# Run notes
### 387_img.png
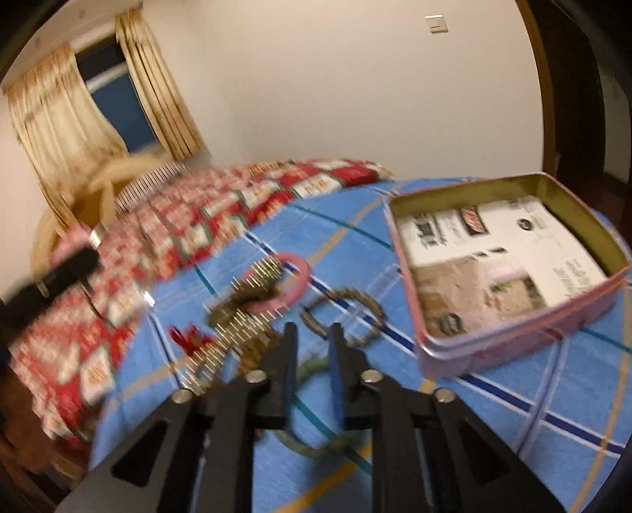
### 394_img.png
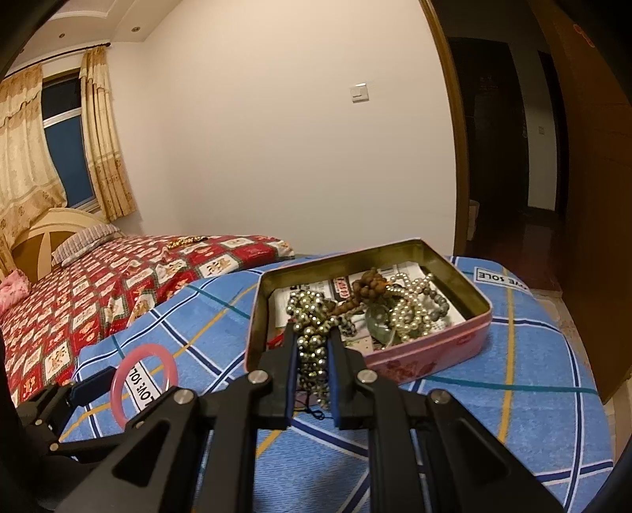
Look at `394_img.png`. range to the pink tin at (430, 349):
0.150 metres
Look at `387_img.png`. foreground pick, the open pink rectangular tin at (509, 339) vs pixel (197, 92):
the open pink rectangular tin at (509, 339)
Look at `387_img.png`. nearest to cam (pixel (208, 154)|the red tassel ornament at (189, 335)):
the red tassel ornament at (189, 335)
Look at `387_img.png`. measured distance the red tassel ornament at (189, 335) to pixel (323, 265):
0.144 metres
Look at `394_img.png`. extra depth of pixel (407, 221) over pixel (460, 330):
1.052 metres
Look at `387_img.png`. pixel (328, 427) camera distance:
0.123 metres
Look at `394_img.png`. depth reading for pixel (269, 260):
0.548 metres
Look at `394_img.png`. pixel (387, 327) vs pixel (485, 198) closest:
pixel (387, 327)
